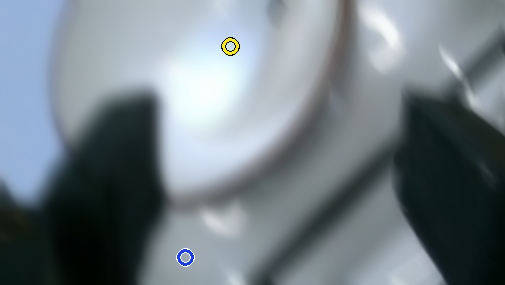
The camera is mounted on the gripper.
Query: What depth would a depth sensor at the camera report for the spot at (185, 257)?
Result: The range from the camera to the spot at (185, 257) is 223 mm.
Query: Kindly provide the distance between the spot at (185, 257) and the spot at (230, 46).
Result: The distance from the spot at (185, 257) to the spot at (230, 46) is 91 mm.
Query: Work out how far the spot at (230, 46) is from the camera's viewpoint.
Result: The range from the camera to the spot at (230, 46) is 209 mm.
